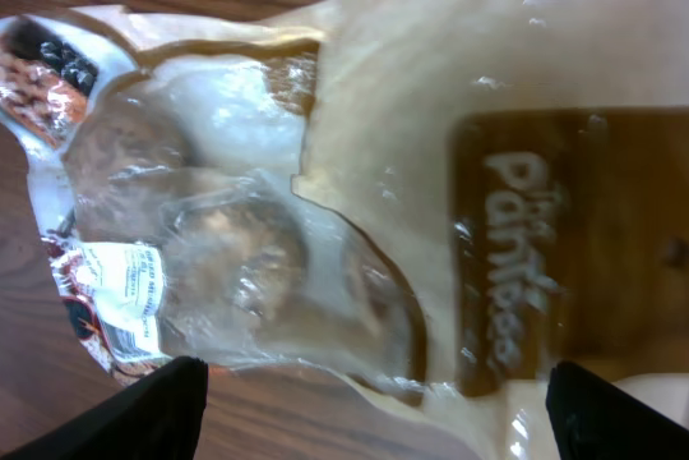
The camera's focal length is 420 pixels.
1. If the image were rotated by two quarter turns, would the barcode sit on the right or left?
Right.
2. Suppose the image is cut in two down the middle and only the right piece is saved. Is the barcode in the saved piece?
No.
